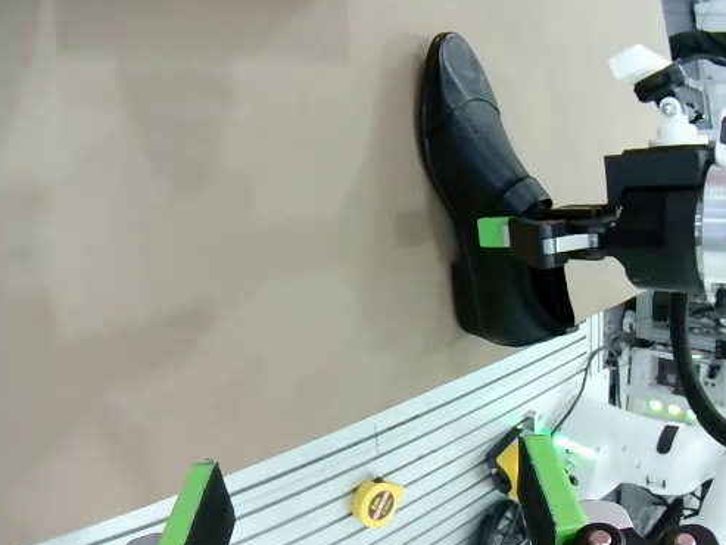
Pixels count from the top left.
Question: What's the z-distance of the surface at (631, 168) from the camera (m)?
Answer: ~0.301 m.

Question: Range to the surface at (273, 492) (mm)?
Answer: ~545 mm.

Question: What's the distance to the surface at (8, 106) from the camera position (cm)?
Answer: ~25.6 cm.

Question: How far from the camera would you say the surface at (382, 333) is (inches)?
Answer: ~17.2 in.

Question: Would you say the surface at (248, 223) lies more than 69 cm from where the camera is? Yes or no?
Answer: No.

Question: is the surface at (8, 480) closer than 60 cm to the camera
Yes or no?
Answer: Yes.

